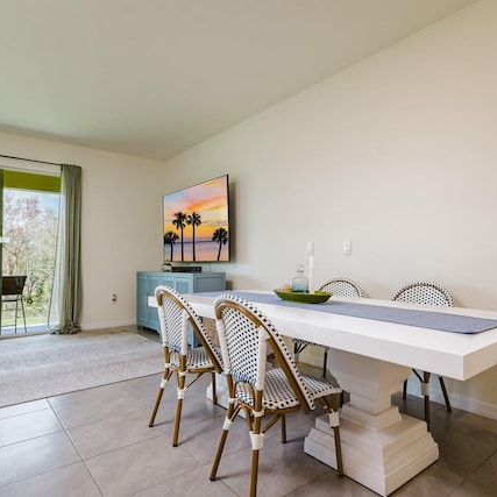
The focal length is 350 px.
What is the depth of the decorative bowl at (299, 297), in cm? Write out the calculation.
Edge pixels: (276, 295), (331, 296)
True size ≈ 34.2 cm
Apparent size = √((331 − 276)² + (296 − 295)²) = 55 px
Distance from the camera = focal length × true size / apparent size = 350 × 34.2 / 55 = 217.6 cm
